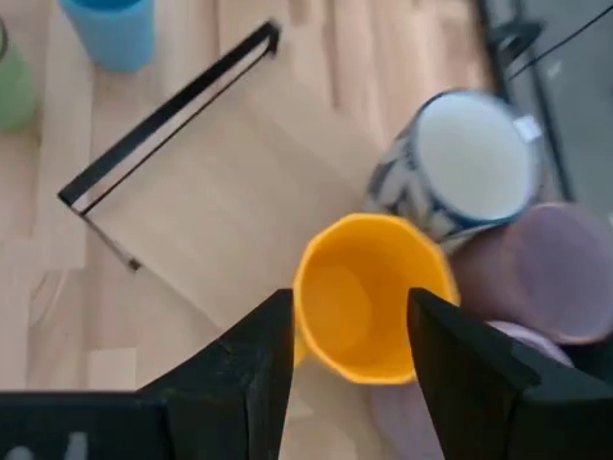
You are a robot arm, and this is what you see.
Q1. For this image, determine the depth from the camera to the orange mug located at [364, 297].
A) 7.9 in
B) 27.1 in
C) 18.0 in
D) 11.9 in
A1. D)

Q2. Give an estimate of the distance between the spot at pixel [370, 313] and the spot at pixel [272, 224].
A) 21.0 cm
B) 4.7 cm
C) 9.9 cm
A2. C)

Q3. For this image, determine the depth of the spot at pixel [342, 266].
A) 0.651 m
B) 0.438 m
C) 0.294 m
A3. C)

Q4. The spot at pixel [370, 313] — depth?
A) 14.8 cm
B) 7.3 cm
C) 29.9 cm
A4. C)

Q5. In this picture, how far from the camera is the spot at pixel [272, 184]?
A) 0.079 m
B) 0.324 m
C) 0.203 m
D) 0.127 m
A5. B)

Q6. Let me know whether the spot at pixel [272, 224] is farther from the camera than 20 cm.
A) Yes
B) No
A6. A)

